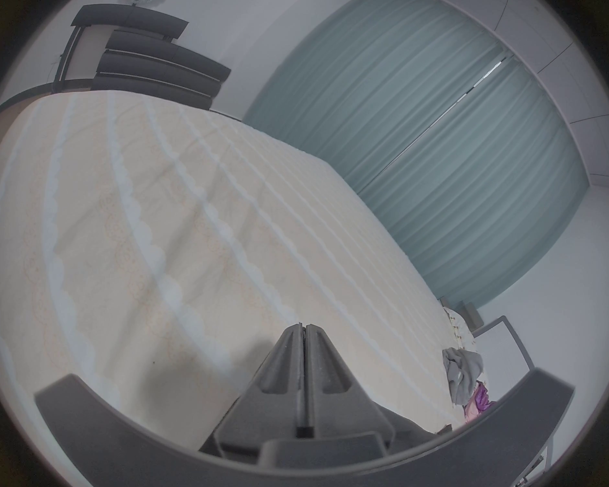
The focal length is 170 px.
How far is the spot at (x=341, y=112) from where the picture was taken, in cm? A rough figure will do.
It's about 126 cm away.

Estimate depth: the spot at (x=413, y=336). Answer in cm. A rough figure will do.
Depth: 34 cm.

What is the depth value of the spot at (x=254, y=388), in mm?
Estimated at 48 mm.

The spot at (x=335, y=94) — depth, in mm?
1225 mm or so.

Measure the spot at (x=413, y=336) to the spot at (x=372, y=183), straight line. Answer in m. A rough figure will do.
1.29 m or so.

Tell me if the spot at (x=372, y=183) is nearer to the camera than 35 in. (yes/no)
no

